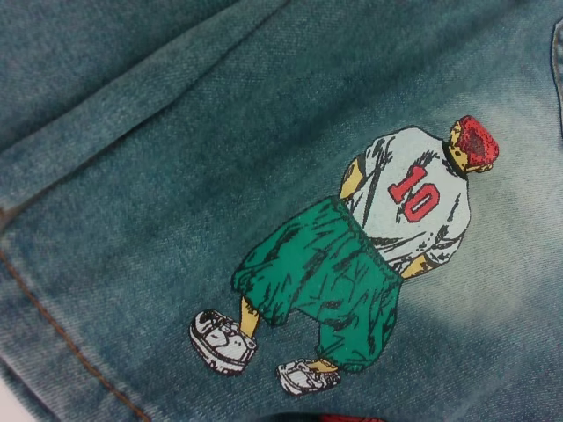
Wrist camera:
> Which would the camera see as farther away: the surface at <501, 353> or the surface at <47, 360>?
surface at <501, 353>
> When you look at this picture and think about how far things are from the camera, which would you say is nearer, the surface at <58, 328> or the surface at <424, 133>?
surface at <58, 328>
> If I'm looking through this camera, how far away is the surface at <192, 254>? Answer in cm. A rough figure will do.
18
